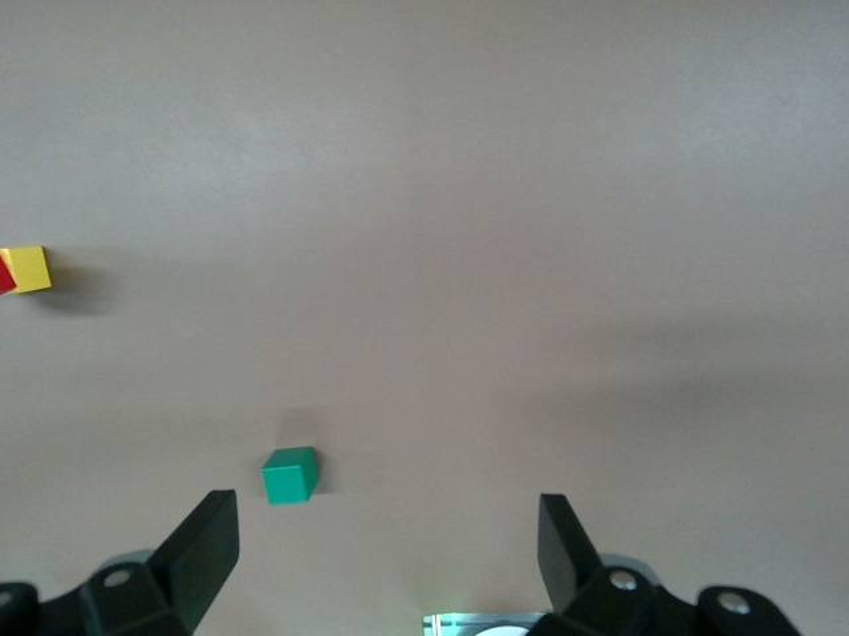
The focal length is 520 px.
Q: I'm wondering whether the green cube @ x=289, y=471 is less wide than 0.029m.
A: No
